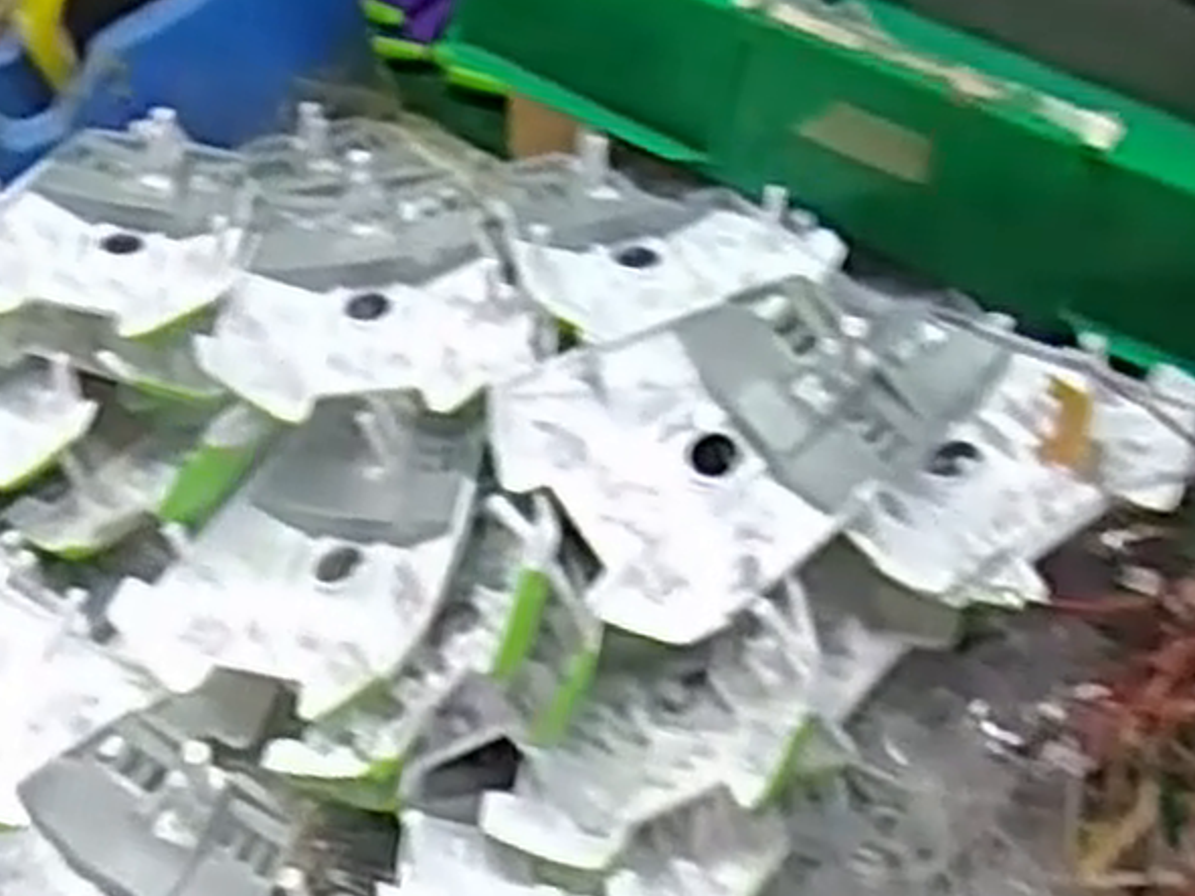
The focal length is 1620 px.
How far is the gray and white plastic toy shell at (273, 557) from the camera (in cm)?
49.3
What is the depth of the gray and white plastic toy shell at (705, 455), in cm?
47.5
